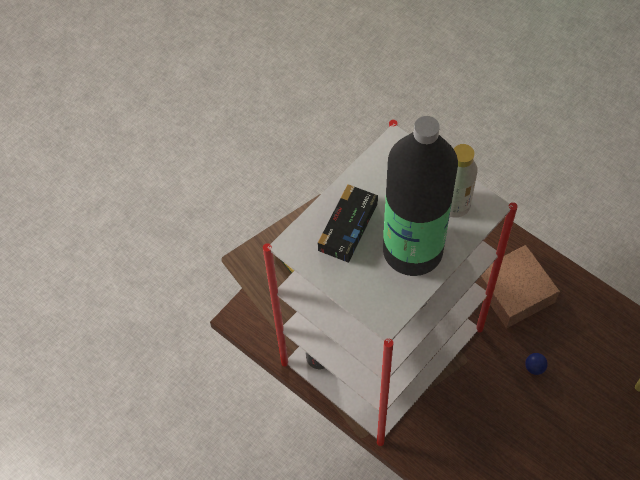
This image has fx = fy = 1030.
Query: How far does the camera sit from the ball located at x=536, y=363?
Result: 1.85m.
Query: Relative to the camera, is point x=509, y=117 farther off than the bottle located at x=418, y=199? Return a boolean.
Result: True
Query: Let me know the depth of the box located at x=347, y=223.
Result: 1.49m.
